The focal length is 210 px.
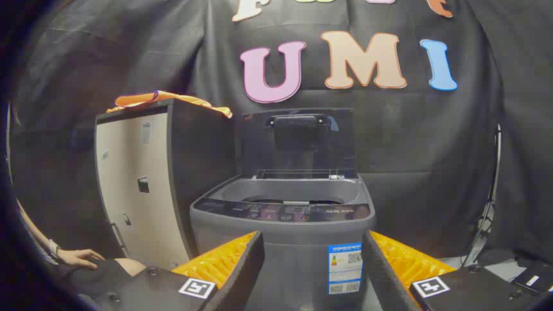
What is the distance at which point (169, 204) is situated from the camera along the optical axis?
401 mm

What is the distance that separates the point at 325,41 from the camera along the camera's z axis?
28.30 inches

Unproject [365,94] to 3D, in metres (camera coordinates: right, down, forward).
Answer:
(0.324, -0.264, 0.706)

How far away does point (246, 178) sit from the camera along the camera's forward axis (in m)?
0.601

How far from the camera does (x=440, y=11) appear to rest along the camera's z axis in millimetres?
542

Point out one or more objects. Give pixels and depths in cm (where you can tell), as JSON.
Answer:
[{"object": "stand", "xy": [491, 214], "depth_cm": 60.2}, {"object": "grey top-loading washing machine", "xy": [295, 259], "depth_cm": 32.5}, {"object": "orange garment", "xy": [140, 99]}, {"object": "tall cabinet", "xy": [150, 187], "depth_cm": 41.4}]

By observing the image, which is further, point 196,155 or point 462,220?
point 462,220

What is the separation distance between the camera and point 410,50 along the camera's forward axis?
0.630 metres

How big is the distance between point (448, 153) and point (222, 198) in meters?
0.824

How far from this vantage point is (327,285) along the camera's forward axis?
320mm

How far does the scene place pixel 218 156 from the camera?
0.571 m

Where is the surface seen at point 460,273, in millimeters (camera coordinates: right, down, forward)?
(77, 63, 51)

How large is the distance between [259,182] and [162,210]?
0.265 m

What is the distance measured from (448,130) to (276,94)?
28.61 inches

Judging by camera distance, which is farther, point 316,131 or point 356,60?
point 356,60

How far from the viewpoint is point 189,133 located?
439 mm

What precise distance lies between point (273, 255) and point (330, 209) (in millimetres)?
142

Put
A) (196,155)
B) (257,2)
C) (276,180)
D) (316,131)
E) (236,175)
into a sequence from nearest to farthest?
(196,155) < (276,180) < (316,131) < (236,175) < (257,2)
